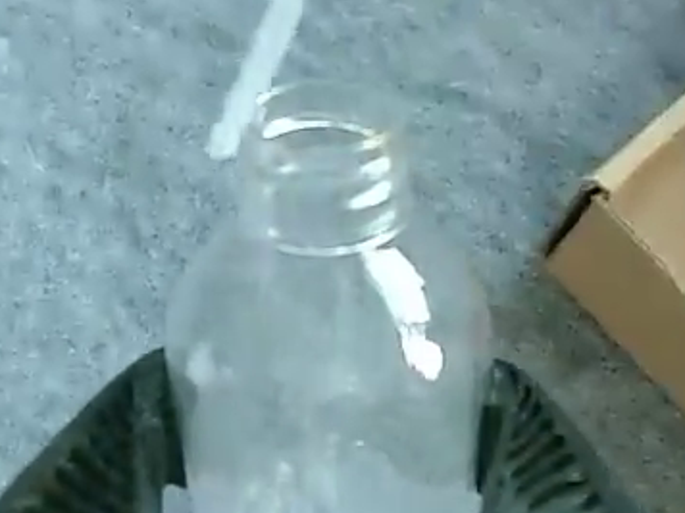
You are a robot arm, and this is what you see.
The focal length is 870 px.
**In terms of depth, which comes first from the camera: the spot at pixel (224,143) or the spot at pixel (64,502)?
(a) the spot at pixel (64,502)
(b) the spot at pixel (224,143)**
a

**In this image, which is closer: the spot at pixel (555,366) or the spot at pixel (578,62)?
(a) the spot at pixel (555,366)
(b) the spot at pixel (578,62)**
a

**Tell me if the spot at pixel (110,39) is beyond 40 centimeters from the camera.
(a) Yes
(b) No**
b

